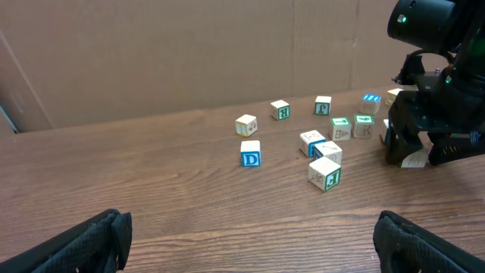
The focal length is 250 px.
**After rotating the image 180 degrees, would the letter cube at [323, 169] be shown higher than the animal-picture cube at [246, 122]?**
yes

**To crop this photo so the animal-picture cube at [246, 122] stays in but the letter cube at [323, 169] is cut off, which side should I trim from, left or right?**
right

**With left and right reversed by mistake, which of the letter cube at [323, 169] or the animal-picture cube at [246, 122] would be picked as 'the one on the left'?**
the letter cube

